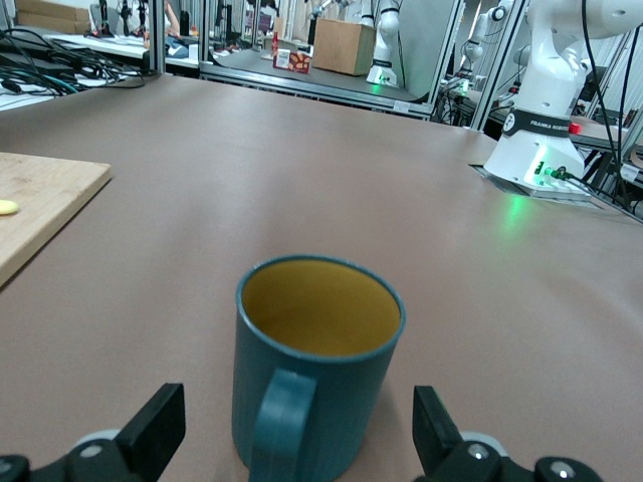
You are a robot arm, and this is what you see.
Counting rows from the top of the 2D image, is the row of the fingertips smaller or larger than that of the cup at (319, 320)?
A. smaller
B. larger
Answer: B
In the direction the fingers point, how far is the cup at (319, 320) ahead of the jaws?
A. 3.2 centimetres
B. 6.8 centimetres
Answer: B
